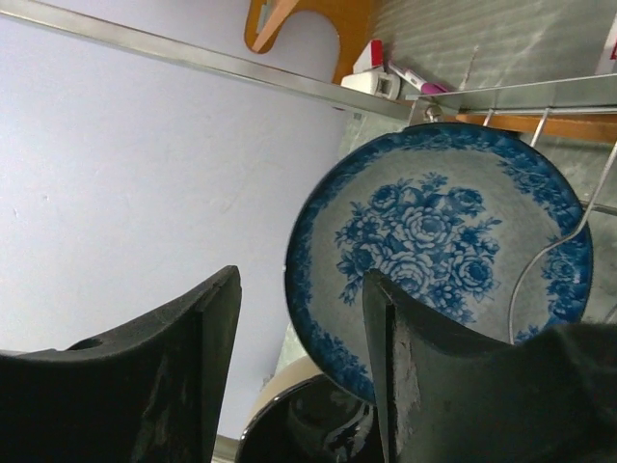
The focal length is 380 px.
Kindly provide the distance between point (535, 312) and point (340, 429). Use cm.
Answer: 14.0 centimeters
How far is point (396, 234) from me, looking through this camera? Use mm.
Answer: 164 millimeters
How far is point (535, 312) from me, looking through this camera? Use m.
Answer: 0.157 meters
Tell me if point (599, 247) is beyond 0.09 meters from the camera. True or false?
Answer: true
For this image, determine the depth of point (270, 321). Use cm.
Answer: 72.0 centimeters
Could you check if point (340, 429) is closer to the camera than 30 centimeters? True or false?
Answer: true
